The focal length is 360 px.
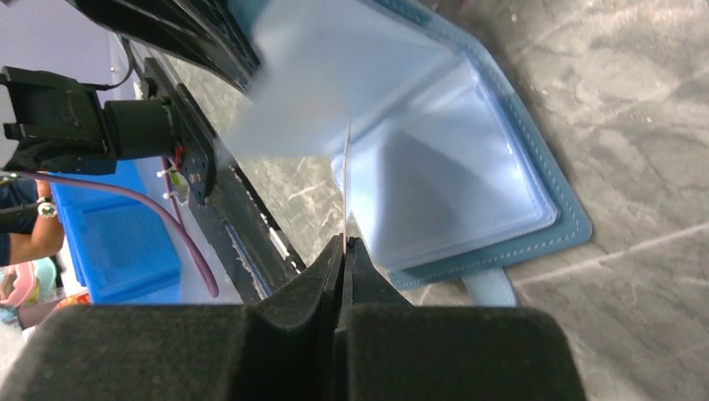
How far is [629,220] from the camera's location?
0.385 feet

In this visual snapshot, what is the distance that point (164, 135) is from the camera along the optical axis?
38.5 centimetres

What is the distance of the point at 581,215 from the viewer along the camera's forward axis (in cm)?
12.6

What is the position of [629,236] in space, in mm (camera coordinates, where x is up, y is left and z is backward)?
(-12, -88, -118)

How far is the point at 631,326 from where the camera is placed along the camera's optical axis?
12.3 cm

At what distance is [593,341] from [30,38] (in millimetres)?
734

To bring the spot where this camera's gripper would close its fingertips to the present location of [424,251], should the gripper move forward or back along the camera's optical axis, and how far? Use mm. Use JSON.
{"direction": "forward", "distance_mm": 27}

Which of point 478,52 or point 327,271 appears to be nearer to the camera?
point 327,271

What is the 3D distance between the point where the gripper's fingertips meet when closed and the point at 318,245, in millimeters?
110

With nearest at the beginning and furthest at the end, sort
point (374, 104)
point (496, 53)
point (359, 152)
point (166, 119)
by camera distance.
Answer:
point (496, 53), point (374, 104), point (359, 152), point (166, 119)

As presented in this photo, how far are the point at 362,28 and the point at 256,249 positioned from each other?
0.242 m

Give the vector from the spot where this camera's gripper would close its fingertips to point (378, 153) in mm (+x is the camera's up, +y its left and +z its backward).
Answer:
(41, -14, -32)

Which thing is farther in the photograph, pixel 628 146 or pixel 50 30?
pixel 50 30

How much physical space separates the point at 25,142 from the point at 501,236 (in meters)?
0.365

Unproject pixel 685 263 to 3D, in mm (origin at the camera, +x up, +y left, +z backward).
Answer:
(-20, -99, -109)

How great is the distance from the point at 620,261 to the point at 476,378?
121 millimetres

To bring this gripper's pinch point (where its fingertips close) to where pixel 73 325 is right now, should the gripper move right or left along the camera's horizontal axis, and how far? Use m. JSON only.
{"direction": "left", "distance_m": 0.020}

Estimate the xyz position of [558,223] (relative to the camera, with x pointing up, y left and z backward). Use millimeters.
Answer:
(-9, -73, -133)

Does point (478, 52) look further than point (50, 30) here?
No

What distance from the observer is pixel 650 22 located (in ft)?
0.342

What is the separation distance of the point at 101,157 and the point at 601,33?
400 mm

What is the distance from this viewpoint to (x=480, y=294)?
16.4 centimetres

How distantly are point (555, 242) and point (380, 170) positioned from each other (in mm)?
85

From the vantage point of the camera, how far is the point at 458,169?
15.5cm

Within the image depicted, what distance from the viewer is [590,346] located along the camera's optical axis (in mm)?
134

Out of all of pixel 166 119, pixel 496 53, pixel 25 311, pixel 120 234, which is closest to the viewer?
pixel 496 53

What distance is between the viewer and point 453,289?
175 mm
